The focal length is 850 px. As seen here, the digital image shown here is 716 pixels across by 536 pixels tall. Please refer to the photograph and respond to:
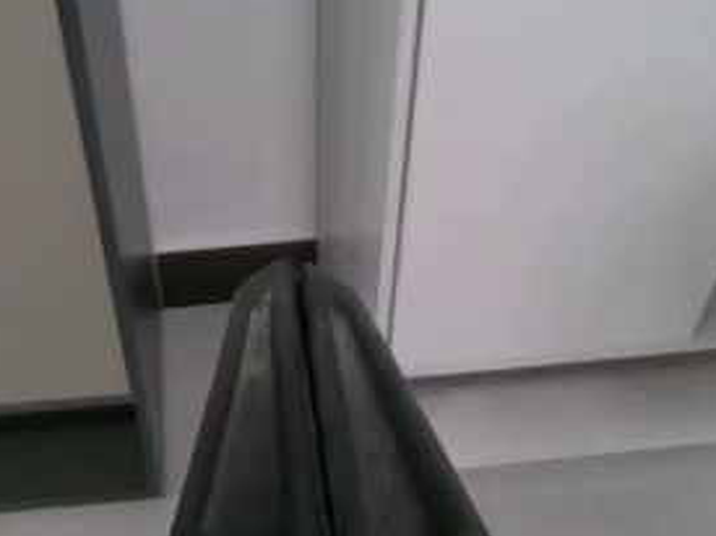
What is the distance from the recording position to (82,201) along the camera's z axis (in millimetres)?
505

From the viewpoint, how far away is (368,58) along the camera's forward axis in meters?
0.565

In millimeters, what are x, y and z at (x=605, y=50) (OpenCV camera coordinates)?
(137, -122, 520)

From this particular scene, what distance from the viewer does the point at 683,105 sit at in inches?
21.88

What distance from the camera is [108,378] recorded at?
1.953 ft

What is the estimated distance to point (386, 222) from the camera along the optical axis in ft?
1.859

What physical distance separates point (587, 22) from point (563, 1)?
0.068 feet

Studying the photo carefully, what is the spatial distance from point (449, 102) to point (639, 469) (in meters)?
0.412

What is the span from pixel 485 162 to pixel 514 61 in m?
0.067

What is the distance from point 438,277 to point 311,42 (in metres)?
0.258

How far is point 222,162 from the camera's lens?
2.613ft

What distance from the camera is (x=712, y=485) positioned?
0.761 m

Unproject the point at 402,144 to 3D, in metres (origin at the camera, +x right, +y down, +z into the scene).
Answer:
(0.024, -0.074, 0.534)

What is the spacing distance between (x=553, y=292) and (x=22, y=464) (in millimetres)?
447

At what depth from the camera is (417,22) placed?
0.490 meters

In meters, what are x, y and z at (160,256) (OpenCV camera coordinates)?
(-0.200, -0.011, 0.840)

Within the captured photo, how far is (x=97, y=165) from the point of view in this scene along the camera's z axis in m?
0.491

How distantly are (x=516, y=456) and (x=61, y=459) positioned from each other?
39.1 centimetres
